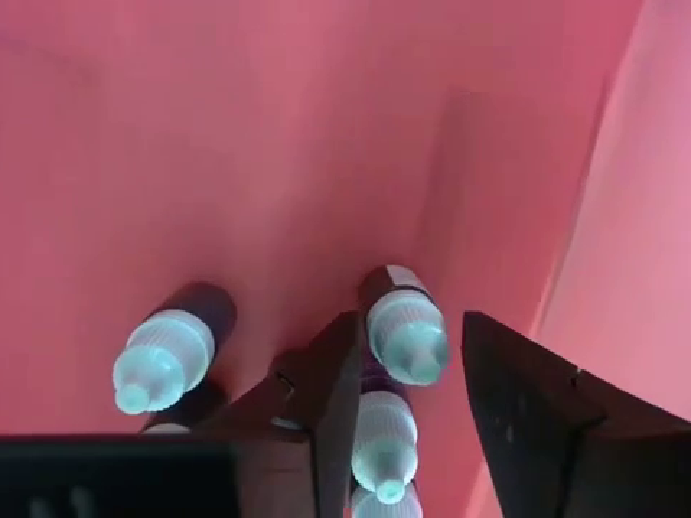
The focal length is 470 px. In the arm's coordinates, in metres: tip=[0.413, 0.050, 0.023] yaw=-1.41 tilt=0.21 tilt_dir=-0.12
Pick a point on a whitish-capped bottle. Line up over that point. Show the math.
Whitish-capped bottle: pixel (403, 335)
Where the gripper would land: (422, 340)
Gap right in the picture ≈ -0.006 m
Gap up in the picture ≈ 0.005 m
Picture right, in the arm's axes = (cos(yaw), sin(yaw)) = (cos(-1.41), sin(-1.41)) = (0.160, -0.987)
Picture up, in the arm's axes = (-sin(yaw), cos(yaw)) = (0.987, 0.160)
Move = gap right × picture right + gap up × picture up = -0.006 × (0.160, -0.987) + 0.005 × (0.987, 0.160) = (0.004, 0.007) m
Target = tip + move = (0.413, 0.050) + (0.004, 0.007) = (0.417, 0.057) m
Distance to move = √(0.004² + 0.007²) = 0.008 m
Lined up before the move (within 0.02 m)? 0.008 < 0.02, so yes
